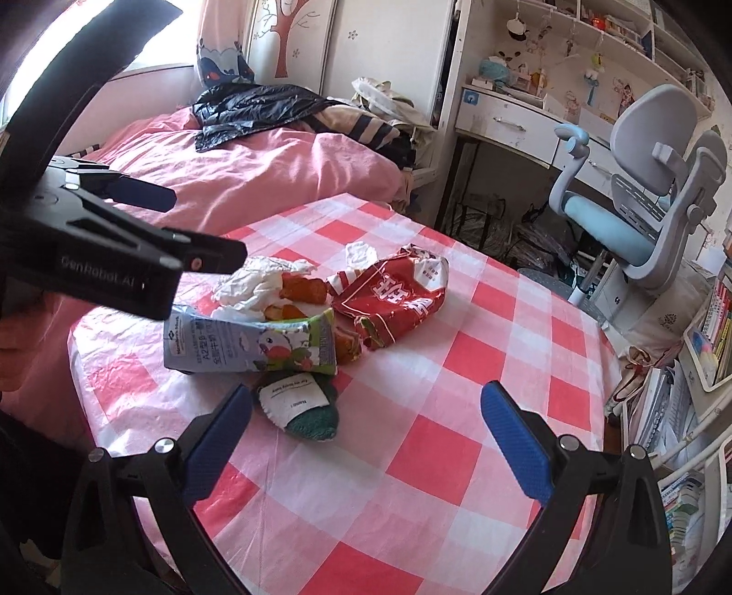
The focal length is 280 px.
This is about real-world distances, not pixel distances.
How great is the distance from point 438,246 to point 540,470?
0.372 m

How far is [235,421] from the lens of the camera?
0.091m

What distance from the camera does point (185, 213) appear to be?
1.041 feet

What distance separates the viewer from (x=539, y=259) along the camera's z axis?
3.892 feet

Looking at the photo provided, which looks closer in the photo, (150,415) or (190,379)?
(150,415)

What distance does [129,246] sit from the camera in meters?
0.062

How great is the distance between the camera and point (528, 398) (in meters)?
0.216

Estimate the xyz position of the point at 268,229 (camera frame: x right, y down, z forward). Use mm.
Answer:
(-133, -107, 362)

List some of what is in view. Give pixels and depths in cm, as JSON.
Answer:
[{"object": "white desk", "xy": [513, 119], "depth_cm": 77.3}, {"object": "green-and-white pouch", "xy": [298, 405], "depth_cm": 15.6}, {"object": "carton", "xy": [252, 343], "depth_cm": 16.3}]

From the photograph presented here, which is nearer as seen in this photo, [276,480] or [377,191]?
[276,480]

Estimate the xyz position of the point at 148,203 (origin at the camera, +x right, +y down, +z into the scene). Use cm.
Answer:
(-15.5, -7.4, 14.7)

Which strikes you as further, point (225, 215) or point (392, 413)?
point (225, 215)

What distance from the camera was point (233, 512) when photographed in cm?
12.0

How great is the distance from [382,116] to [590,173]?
0.815m

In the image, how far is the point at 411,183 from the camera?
778 mm

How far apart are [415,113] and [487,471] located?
1070 mm

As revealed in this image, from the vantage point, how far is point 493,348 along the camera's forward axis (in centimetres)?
26.0

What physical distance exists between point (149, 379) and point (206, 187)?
307 millimetres
